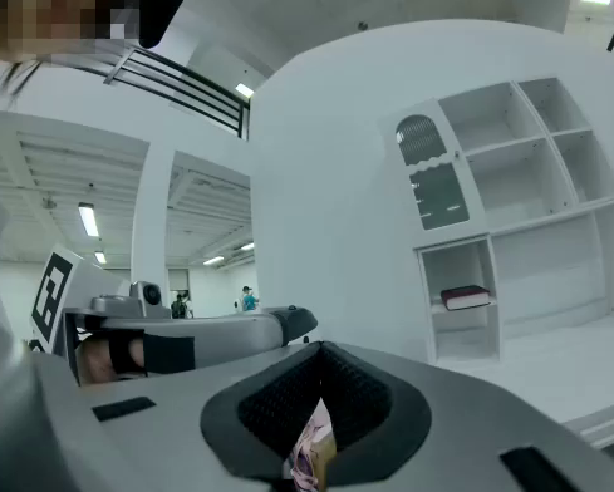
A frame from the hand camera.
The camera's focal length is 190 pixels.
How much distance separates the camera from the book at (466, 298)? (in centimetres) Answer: I'd estimate 51.5 cm.
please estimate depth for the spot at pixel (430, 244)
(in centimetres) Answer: Around 63.4 cm.
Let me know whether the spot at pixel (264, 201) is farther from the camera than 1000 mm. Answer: yes
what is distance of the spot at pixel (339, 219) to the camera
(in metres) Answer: Its depth is about 1.184 m.
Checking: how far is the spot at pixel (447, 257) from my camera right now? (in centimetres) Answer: 77.0 cm.
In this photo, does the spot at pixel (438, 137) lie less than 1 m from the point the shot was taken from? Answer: yes
